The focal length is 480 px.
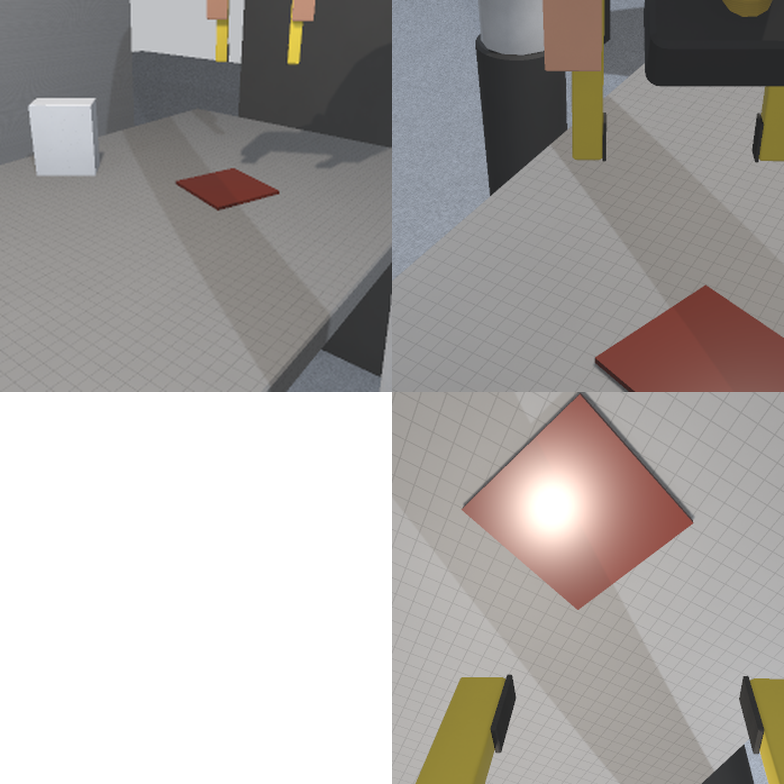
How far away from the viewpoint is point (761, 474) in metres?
0.27

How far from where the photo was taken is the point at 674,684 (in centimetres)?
36.5

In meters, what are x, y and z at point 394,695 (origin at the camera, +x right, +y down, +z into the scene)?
(-0.150, 0.084, 0.389)

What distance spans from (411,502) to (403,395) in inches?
2.42

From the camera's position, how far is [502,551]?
0.31 metres

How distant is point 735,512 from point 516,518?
133 millimetres

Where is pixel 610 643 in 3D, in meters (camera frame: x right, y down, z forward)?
(0.017, 0.040, 0.346)

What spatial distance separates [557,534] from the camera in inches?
11.63

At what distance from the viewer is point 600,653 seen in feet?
1.16

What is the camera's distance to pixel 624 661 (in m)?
0.35

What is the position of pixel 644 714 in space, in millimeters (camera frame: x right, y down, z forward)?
(46, 103, 385)

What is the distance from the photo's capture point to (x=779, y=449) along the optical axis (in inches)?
10.28

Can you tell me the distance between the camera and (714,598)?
12.55 inches

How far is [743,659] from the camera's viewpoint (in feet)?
1.14
